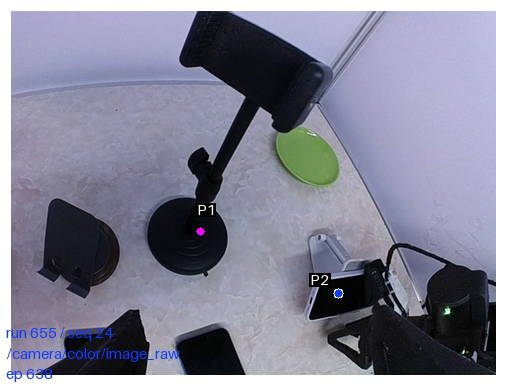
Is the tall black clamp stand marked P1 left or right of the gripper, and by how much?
7.3 centimetres to the left.

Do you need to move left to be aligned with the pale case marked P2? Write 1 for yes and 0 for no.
0

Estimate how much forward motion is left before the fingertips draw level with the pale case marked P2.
Roughly 18.7 centimetres.

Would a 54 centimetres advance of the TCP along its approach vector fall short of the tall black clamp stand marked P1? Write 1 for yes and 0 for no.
0

